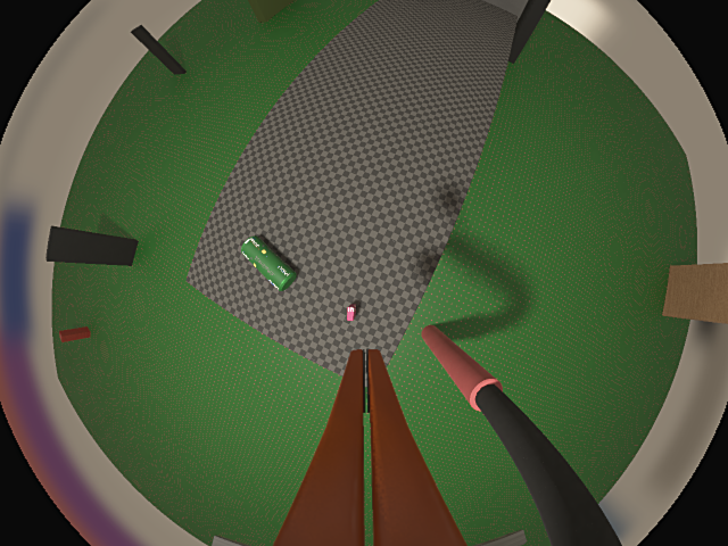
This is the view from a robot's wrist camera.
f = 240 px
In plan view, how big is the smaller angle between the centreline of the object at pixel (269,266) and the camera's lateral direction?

About 41 deg

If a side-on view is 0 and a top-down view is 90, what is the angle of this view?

About 87 deg

